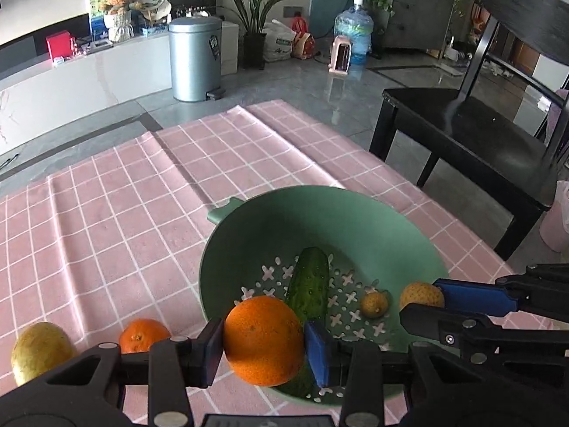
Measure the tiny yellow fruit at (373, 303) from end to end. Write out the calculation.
Real span ≈ 2.5 cm
Endpoints: (372, 291), (376, 318)
Span in the image = √((376 − 372)² + (318 − 291)²) = 27 px
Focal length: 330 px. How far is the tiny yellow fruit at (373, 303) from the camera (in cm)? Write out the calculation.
Distance = focal length × real span ÷ span in the image = 330 × 2.5 ÷ 27 = 30.6 cm
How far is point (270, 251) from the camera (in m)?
0.32
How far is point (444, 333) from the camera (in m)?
0.14
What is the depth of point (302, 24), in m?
1.88
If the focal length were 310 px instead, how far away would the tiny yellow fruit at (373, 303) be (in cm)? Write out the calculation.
Distance = focal length × real span ÷ span in the image = 310 × 2.5 ÷ 27 = 28.7 cm
